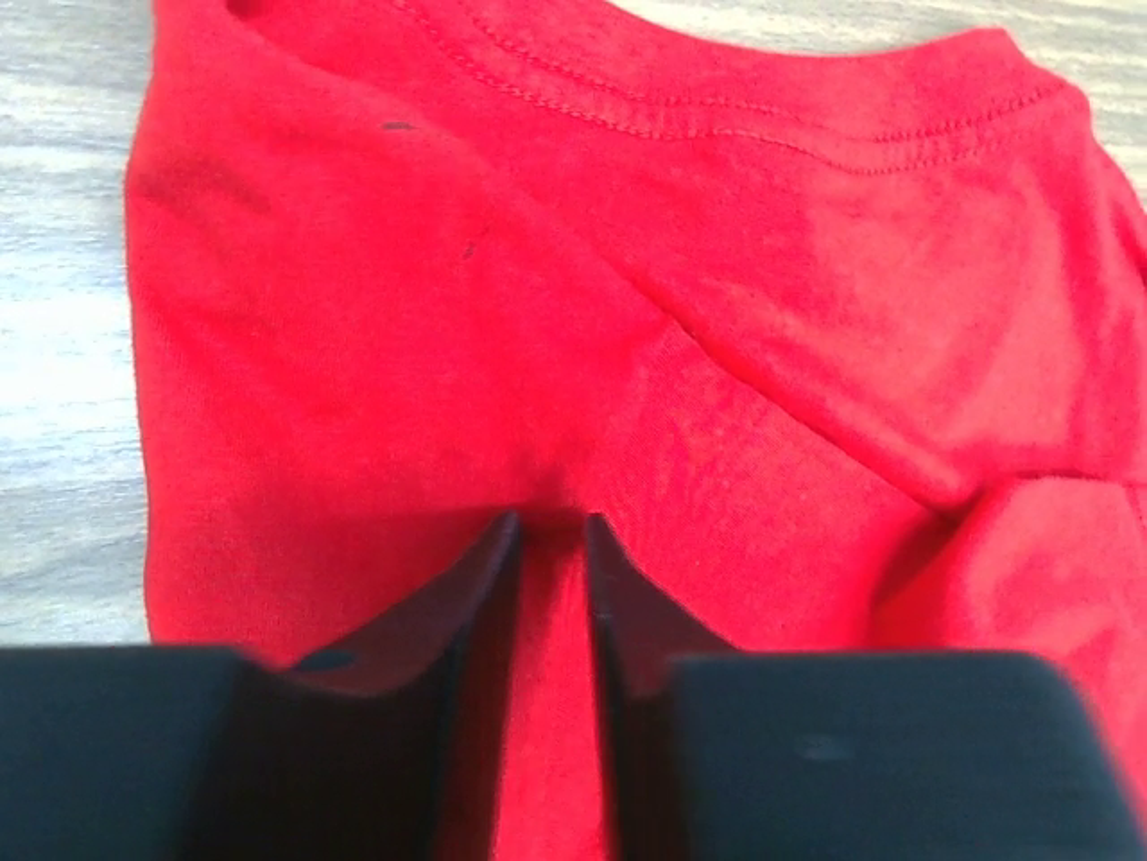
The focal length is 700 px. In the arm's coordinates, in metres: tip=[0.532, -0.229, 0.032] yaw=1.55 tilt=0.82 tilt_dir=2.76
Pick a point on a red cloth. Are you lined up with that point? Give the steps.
Red cloth: pixel (560, 260)
Where the gripper would land if lowered straight down: (545, 525)
Error right in the image ≈ 0.004 m
Error up in the image ≈ 0.055 m
Image right, in the arm's axes = (cos(yaw), sin(yaw)) = (cos(1.55), sin(1.55)) = (0.021, 1.000)
Image up, in the arm's axes = (-sin(yaw), cos(yaw)) = (-1.000, 0.021)
Move = error right × image right + error up × image up = 0.004 × (0.021, 1.000) + 0.055 × (-1.000, 0.021) = (-0.055, 0.005) m
Goal = tip + move = (0.532, -0.229) + (-0.055, 0.005) = (0.477, -0.224) m
Distance to move = √((-0.055)² + 0.005²) = 0.055 m
Lined up (within 0.02 m)? 0.055 ≥ 0.02, so no
